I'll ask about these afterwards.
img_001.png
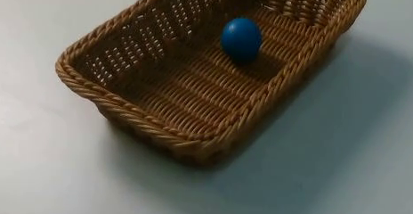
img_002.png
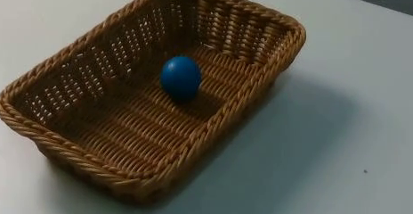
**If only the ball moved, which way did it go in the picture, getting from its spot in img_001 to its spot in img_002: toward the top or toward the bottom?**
toward the bottom

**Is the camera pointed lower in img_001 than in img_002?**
yes

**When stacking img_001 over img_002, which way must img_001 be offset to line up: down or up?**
down

